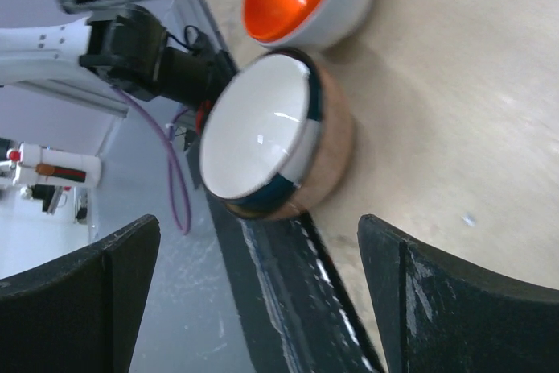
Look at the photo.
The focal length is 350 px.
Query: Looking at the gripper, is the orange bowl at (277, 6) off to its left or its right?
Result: right
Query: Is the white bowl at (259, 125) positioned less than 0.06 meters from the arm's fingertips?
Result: no
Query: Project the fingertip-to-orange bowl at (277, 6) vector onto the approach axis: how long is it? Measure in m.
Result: 0.219
